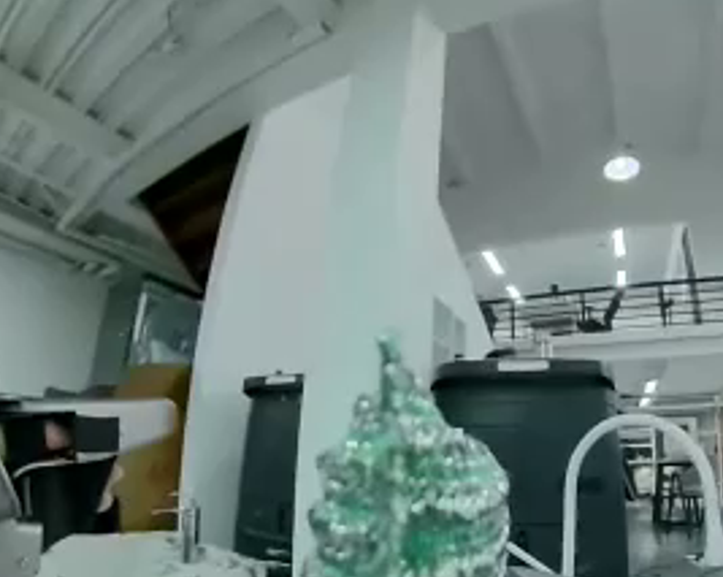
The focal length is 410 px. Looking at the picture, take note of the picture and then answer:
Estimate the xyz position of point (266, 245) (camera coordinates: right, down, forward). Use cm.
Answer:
(-45.6, -21.2, 203.1)

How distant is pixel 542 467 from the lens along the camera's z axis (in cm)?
87.3

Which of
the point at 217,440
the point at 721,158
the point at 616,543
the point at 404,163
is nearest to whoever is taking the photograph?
the point at 616,543

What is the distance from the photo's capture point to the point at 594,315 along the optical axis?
209.45 inches

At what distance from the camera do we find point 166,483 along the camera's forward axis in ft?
5.085

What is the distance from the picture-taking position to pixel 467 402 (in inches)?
40.30

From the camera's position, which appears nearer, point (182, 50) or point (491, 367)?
point (491, 367)

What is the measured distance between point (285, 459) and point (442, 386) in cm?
61.4

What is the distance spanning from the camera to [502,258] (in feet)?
20.820

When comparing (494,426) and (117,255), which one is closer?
(494,426)

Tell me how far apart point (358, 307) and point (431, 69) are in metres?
0.967

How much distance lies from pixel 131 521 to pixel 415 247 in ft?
4.813

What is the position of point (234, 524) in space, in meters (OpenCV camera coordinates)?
(-0.498, 0.827, 1.342)

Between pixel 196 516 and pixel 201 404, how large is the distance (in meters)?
0.675

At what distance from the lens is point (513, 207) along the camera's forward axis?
19.516 ft

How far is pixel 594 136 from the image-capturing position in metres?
4.727

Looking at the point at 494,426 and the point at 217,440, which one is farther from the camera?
the point at 217,440

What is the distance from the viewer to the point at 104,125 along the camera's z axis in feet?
8.177

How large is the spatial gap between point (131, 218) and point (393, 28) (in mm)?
2620

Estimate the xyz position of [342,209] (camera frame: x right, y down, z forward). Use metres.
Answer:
(-0.053, -0.211, 1.131)

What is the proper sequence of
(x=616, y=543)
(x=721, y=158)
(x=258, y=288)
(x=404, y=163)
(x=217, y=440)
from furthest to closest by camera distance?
1. (x=721, y=158)
2. (x=258, y=288)
3. (x=217, y=440)
4. (x=404, y=163)
5. (x=616, y=543)

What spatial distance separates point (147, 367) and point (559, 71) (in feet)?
15.616

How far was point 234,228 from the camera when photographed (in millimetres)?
1903
